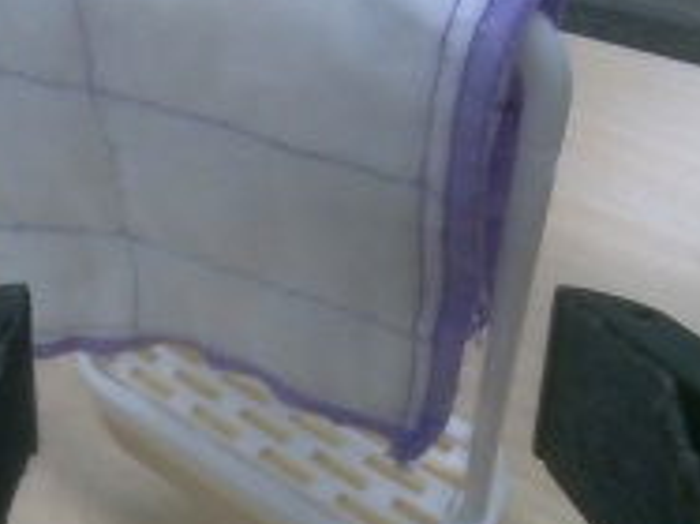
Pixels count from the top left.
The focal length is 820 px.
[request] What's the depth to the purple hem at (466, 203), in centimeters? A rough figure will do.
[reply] 15 centimeters
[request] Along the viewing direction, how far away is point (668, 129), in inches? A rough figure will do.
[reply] 16 inches
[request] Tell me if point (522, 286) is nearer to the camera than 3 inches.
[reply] No
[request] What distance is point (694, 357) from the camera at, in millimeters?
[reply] 88 millimeters
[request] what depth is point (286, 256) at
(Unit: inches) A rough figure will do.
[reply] 7 inches
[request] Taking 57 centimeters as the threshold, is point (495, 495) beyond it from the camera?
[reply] No
